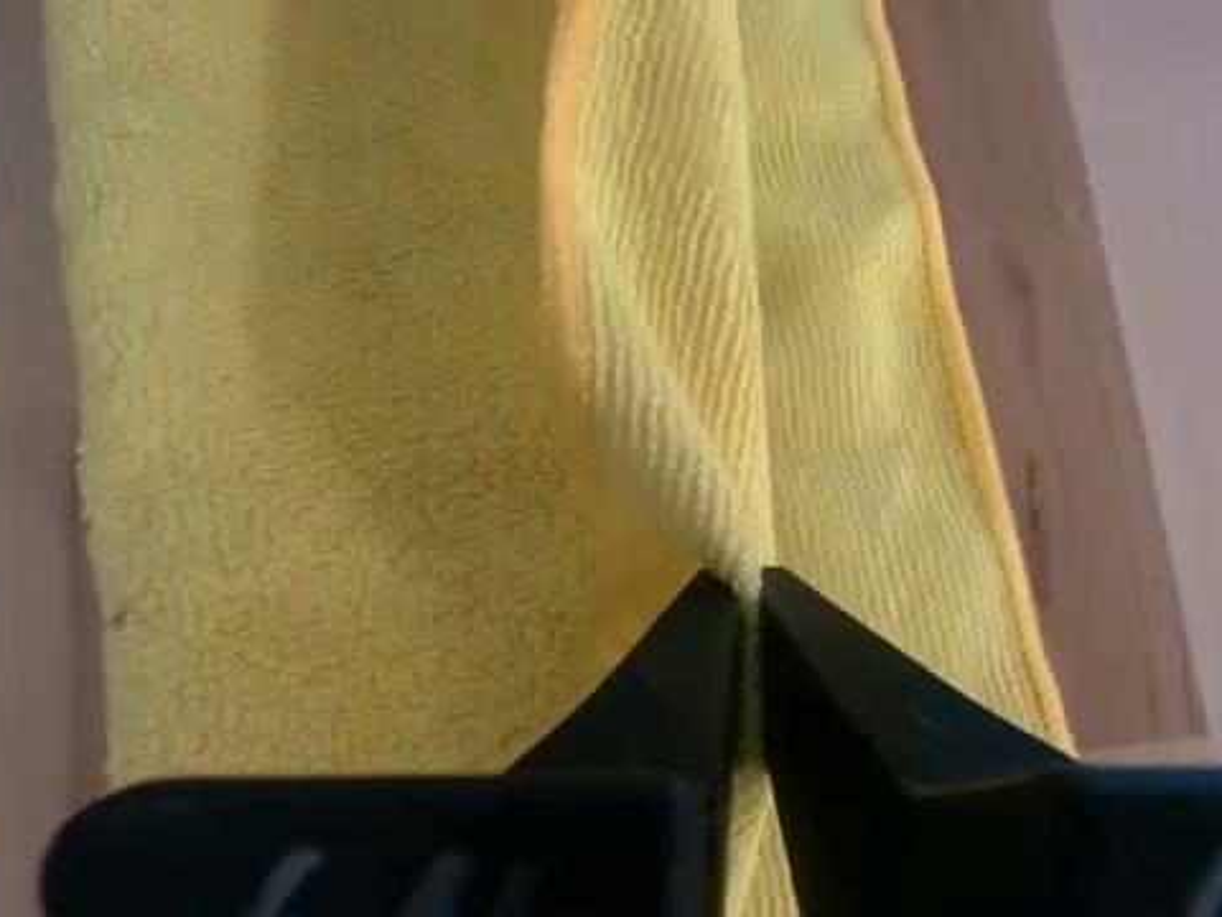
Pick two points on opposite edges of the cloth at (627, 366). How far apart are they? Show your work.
Actual size ≈ 14.5 cm
Edges: (82, 395), (966, 348)
Size in pixels = √((966 - 82)² + (395 - 348)²) = 885 px
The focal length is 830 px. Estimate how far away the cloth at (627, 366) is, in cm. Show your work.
Depth = focal length × actual size / size in pixels = 830 × 14.5 / 885 = 13.6 cm
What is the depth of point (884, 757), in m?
0.06
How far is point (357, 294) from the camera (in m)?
0.14
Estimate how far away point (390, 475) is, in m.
0.13
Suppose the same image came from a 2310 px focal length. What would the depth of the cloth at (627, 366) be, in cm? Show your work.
Depth = focal length × actual size / size in pixels = 2310 × 14.5 / 885 = 37.8 cm
